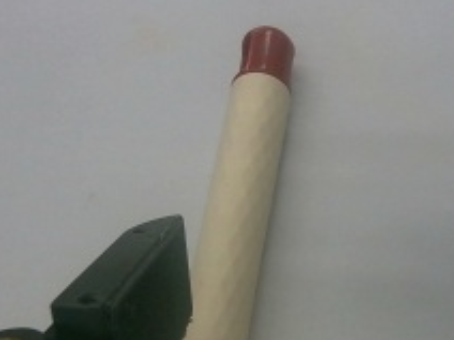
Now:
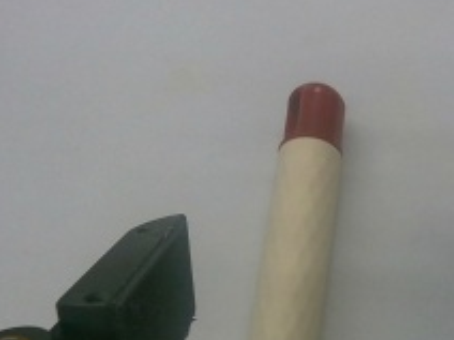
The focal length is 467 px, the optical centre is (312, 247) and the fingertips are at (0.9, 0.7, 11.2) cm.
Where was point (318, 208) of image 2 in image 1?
[266, 136]
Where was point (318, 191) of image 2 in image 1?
[265, 119]
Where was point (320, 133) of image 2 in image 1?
[270, 70]
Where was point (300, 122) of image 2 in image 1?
[252, 60]
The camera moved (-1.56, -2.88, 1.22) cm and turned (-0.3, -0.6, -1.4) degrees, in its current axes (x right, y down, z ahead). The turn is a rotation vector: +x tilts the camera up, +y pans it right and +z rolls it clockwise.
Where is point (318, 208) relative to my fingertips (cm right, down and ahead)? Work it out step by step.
Same point in image 1: (266, 136)
Lens distortion: small
Corrected for the turn = (266, 136) rotated by (0.3, 0.6, 1.4) degrees = (274, 132)
Disparity in y = 132 - 208 = -76 px
Pixels from centre = 132 - 247 = -115 px
Depth = (focal length * move down - pixels from centre * move ahead) / disparity = (467 * (-2.88) - (-115) * 1.22) / (-76) = (-1344.96 - (-140.3)) / (-76) = -1204.66 / (-76) = 15.9 cm
Right of the camera = (x - centre x) * depth / focal length = (318 - 312) * 15.9 / 467 = 0.2 cm
Down from the camera = (y - centre y) * depth / focal length = (208 - 247) * 15.9 / 467 = -1.3 cm
From the fingertips = (right, down, depth) - fingertips = (0.2, -1.3, 15.9) - (0.9, 0.7, 11.2) = (-0.7, -2.0, 4.7) cm
Between the fingers? no
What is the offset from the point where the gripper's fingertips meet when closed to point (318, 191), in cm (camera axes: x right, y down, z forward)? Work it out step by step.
Same point in image 1: (265, 119)
Lens distortion: small
Corrected for the turn = (265, 119) rotated by (0.3, 0.6, 1.4) degrees = (273, 115)
Disparity in y = 115 - 191 = -76 px
Pixels from centre = 115 - 247 = -132 px
Depth = (focal length * move down - pixels from centre * move ahead) / disparity = (467 * (-2.88) - (-132) * 1.22) / (-76) = (-1344.96 - (-161.04)) / (-76) = -1183.92 / (-76) = 15.6 cm
Right of the camera = (x - centre x) * depth / focal length = (318 - 312) * 15.6 / 467 = 0.2 cm
Down from the camera = (y - centre y) * depth / focal length = (191 - 247) * 15.6 / 467 = -1.9 cm
From the fingertips = (right, down, depth) - fingertips = (0.2, -1.9, 15.6) - (0.9, 0.7, 11.2) = (-0.7, -2.6, 4.4) cm
Between the fingers? no
